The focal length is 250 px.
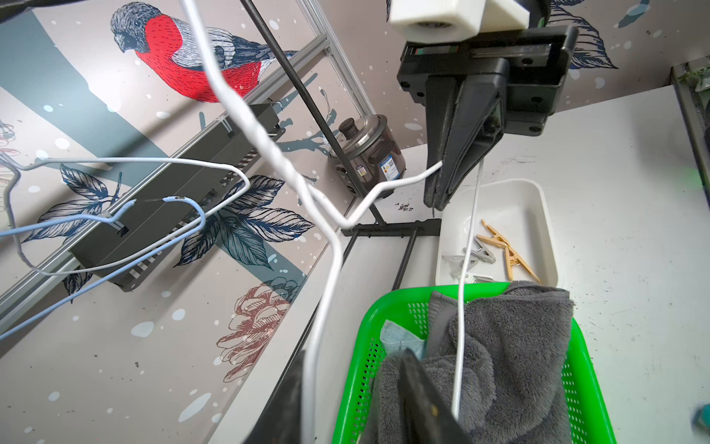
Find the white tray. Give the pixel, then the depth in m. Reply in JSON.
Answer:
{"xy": [545, 230], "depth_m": 0.377}

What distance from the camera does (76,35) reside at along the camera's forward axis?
448mm

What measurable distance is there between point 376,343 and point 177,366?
1.505ft

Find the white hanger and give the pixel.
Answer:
(289, 173)

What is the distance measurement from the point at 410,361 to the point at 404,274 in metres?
0.465

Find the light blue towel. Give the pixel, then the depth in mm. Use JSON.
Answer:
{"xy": [399, 337], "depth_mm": 389}

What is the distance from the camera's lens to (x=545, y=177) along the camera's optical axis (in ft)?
1.649

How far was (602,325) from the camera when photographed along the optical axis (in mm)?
314

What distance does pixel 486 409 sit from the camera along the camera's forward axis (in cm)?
24.8

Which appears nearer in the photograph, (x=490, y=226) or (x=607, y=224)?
(x=607, y=224)

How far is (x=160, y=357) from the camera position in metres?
0.518

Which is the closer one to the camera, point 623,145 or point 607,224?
point 607,224

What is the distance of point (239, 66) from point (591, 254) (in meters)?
0.819

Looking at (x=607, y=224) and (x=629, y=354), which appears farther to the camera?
(x=607, y=224)

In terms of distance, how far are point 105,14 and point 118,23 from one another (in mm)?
19

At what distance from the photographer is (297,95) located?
76.6 centimetres

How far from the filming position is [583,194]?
437mm

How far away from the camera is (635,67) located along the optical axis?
52.4cm

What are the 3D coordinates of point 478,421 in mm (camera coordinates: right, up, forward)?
(113, -173, 224)

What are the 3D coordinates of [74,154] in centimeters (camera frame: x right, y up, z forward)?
(-49.8, 10.5, 44.3)
